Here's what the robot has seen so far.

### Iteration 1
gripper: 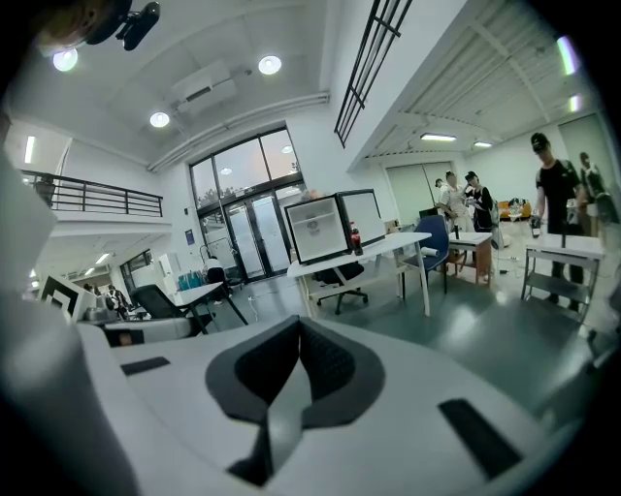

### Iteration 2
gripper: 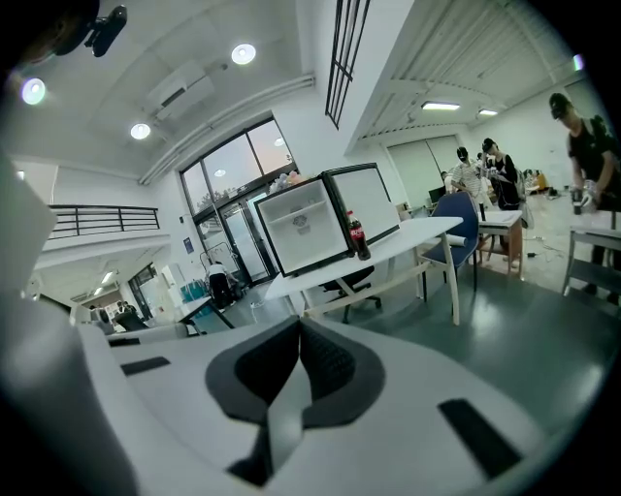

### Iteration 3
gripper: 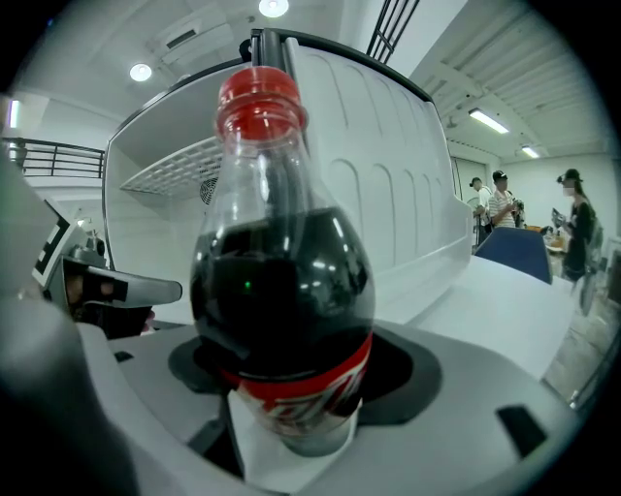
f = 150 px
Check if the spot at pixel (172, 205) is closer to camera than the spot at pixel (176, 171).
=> no
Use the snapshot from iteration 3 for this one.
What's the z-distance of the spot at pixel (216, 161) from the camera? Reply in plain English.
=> From the lens, the spot at pixel (216, 161) is about 0.8 ft away.
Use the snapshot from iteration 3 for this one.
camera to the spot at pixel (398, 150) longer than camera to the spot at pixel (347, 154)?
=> yes
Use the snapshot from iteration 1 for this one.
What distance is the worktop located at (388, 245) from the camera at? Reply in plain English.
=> The worktop located at (388, 245) is at a depth of 3.5 ft.
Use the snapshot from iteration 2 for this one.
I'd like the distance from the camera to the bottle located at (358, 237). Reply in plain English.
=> The distance from the camera to the bottle located at (358, 237) is 2.2 ft.
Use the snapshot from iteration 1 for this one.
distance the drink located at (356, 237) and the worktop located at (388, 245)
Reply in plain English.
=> The worktop located at (388, 245) lies at a distance from the drink located at (356, 237) of about 1.0 ft.
